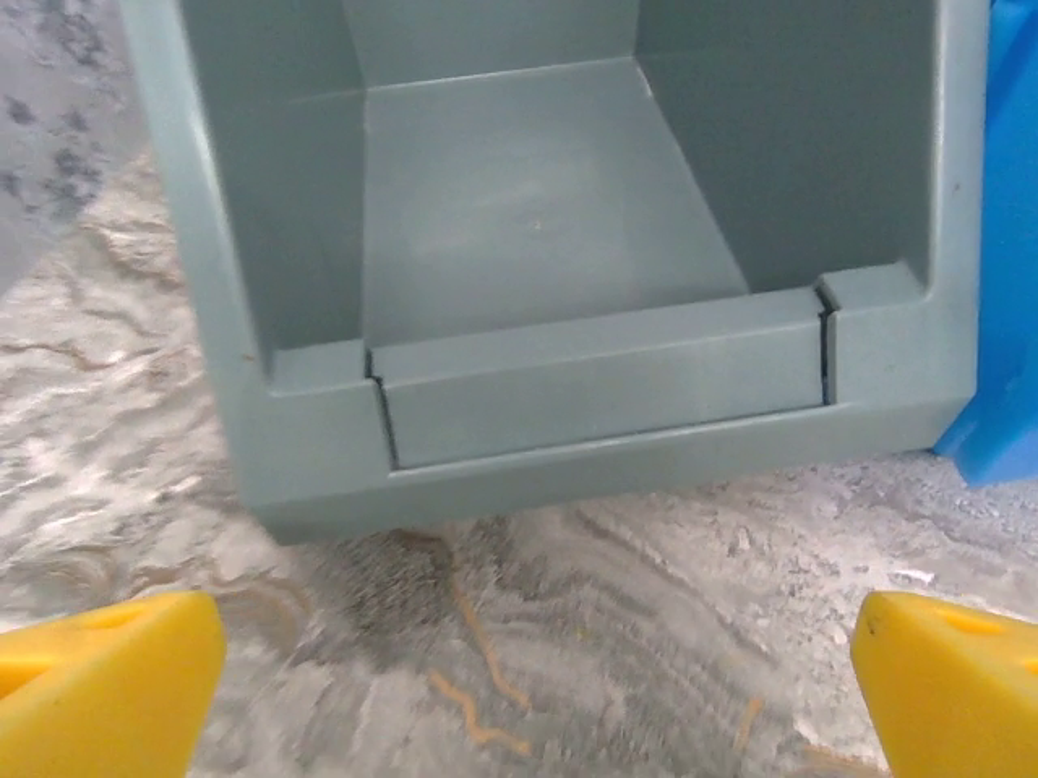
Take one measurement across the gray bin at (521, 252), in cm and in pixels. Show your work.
True size ≈ 15.1 cm
Opposite edges: (185, 270), (977, 270)
Size in pixels = 977 − 185 = 792 px
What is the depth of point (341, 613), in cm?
15.7
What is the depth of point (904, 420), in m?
0.135
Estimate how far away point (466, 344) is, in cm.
13.0
